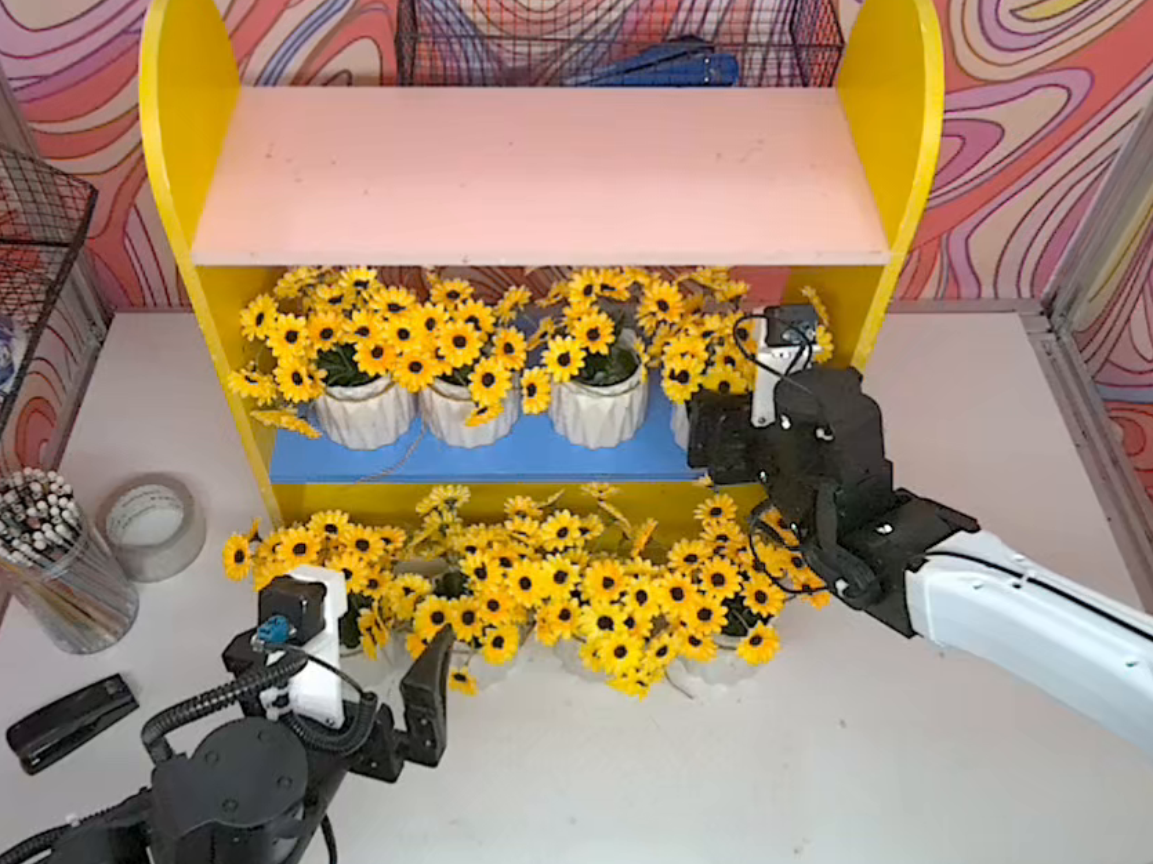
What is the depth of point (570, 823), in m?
0.844
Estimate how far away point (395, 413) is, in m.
0.897
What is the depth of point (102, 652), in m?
0.948
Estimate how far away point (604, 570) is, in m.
0.831
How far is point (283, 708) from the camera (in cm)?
56.4
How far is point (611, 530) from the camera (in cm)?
88.5
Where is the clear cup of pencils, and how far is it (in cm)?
(28, 523), 81.5 cm
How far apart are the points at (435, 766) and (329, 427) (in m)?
0.365
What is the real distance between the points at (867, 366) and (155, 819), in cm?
57.6
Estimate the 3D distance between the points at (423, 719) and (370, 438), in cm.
34.3
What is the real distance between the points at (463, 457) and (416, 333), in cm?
14.8
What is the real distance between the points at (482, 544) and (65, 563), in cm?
35.0
